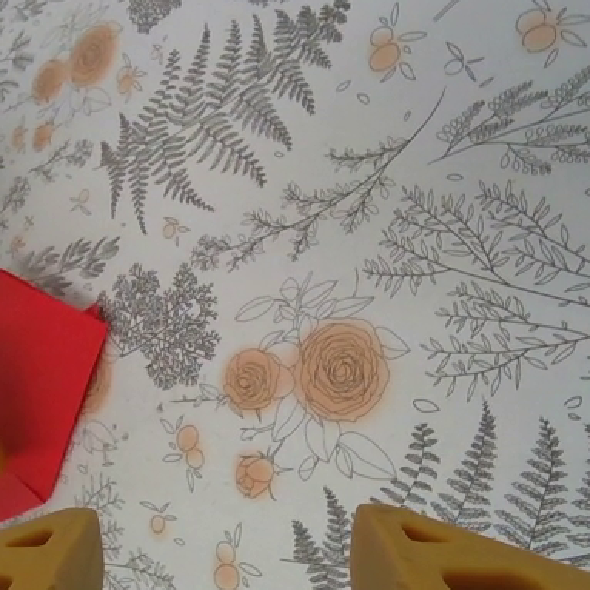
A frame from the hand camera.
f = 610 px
Give the depth of the red paper seen at (39, 351) relative to the camera. Answer in centimetres. Leave out the unit.
33.1

You're trying to reach the red paper seen at (39, 351). Move left or right?
left

